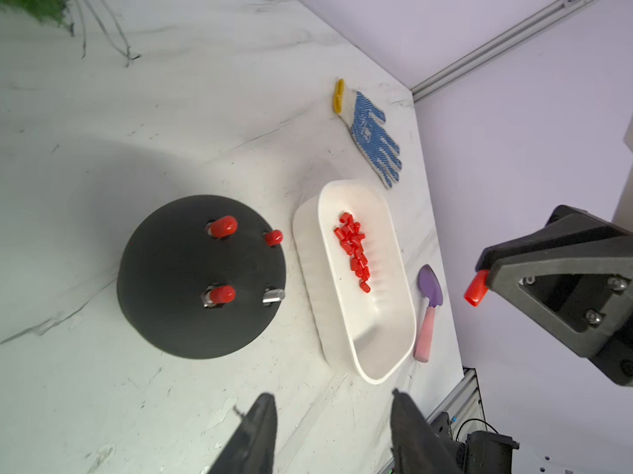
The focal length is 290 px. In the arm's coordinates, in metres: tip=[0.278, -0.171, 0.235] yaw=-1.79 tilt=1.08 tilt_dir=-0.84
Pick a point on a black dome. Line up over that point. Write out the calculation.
Black dome: at (171, 280)
Where the gripper would land: (135, 375)
Offset right in the picture ~ -0.017 m, ignoring height (the point only appears right of the landing spot because of the viewpoint)
Offset up in the picture ~ 0.056 m
Picture right, in the arm's axes = (cos(yaw), sin(yaw)) = (cos(-1.79), sin(-1.79)) = (-0.217, -0.976)
Picture up, in the arm's axes = (-sin(yaw), cos(yaw)) = (0.976, -0.217)
Move = offset right * picture right + offset up * picture up = -0.017 * (-0.217, -0.976) + 0.056 * (0.976, -0.217) = (0.058, 0.004) m
Goal = tip + move = (0.278, -0.171) + (0.058, 0.004) = (0.336, -0.167) m
Length of the move = sqrt(0.058**2 + 0.004**2) = 0.058 m
Already lined up (within 0.02 m)? 0.058 >= 0.02, so no
